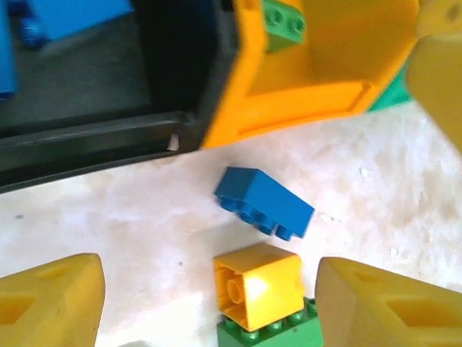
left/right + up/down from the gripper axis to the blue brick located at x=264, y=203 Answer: Right by 29 millimeters, then down by 51 millimeters
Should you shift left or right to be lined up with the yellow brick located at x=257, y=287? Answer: Right
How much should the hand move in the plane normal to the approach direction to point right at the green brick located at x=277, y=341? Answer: Right by 37 millimeters, then down by 119 millimeters
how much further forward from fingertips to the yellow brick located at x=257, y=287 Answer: 77 millimeters
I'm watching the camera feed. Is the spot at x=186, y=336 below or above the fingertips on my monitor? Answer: Below
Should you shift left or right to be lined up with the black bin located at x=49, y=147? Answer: Left
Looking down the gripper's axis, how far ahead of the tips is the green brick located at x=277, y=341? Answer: 67 millimeters
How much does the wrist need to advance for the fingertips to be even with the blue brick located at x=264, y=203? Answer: 100 millimeters
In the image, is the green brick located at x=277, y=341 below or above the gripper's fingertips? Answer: Below
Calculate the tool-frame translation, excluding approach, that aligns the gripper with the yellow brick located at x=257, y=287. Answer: Right by 25 millimeters, then down by 88 millimeters
